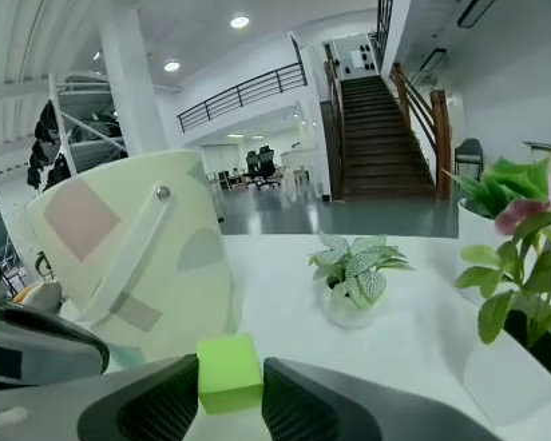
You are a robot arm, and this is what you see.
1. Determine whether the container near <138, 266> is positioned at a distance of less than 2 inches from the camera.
No.
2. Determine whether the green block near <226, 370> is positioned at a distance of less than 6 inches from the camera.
Yes.
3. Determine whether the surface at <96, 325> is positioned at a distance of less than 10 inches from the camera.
Yes.
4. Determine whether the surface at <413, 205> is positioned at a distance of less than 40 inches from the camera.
No.
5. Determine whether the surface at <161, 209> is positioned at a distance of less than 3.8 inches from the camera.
No.
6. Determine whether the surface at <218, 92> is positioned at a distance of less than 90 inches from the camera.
No.
